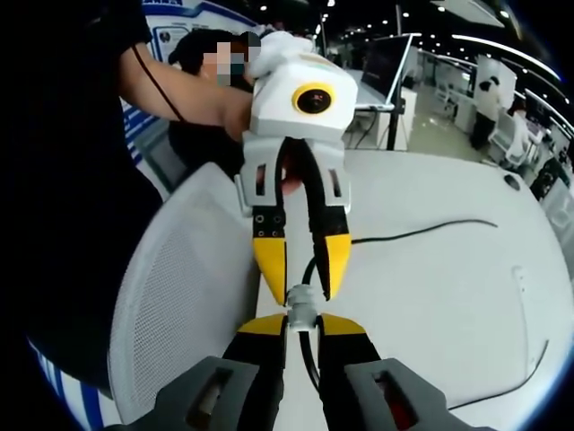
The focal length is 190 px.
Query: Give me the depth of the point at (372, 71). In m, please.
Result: 0.473 meters
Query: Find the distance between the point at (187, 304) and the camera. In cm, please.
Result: 22.3 centimeters
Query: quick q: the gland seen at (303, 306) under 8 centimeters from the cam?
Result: no
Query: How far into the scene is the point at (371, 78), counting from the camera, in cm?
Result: 48.5 centimeters
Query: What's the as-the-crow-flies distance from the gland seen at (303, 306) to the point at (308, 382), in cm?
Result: 18.2 centimeters
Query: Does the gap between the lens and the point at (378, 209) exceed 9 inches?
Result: yes
